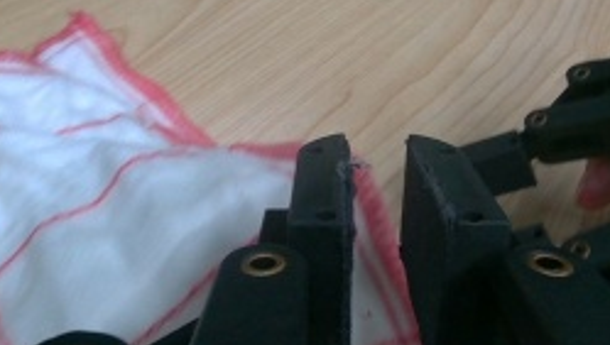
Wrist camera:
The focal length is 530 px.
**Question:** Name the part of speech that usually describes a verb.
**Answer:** An adverb

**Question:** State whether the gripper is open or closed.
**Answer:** The gripper is open.

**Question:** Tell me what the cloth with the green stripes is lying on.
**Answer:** A wood-grain surface, but its stripes are red

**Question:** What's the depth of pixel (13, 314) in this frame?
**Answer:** 164 millimetres

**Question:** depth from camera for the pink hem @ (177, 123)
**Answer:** 215 millimetres

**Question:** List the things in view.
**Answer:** Striped cloth, wood-grain surface, black grippers, small reddish object

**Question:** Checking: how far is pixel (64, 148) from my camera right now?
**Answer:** 201 millimetres

